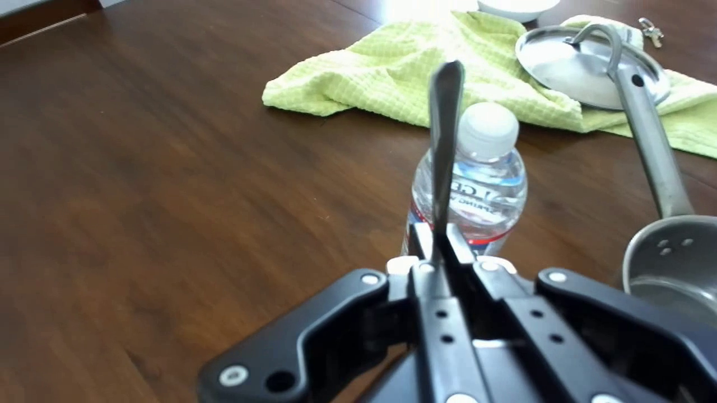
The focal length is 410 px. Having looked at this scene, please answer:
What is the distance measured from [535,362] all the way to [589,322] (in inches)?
1.43

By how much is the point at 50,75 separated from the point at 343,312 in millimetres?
660

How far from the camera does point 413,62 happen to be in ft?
1.71

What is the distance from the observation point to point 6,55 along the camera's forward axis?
59.6cm

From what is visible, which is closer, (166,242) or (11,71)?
(166,242)

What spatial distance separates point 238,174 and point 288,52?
0.23m

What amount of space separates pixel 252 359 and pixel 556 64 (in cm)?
57.0

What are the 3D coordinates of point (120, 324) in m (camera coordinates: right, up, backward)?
(-0.204, -0.102, -0.349)

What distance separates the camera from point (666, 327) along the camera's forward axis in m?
0.10

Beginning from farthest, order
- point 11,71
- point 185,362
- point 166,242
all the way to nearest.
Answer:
point 11,71, point 166,242, point 185,362

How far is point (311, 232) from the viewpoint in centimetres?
40.5

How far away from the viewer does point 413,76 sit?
1.709ft

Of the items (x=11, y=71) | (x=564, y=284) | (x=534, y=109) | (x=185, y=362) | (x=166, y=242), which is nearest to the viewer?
(x=564, y=284)

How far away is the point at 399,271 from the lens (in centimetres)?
13.7

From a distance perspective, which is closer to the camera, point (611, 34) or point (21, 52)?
point (611, 34)

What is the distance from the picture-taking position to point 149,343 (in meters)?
0.34

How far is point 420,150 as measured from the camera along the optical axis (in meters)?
0.47

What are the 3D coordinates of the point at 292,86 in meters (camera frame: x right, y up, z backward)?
(-0.083, 0.144, -0.499)

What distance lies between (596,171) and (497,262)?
38.8 cm

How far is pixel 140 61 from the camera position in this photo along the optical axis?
0.59m

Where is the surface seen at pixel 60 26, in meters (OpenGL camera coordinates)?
(-0.471, 0.280, -0.645)

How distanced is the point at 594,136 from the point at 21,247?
2.040ft
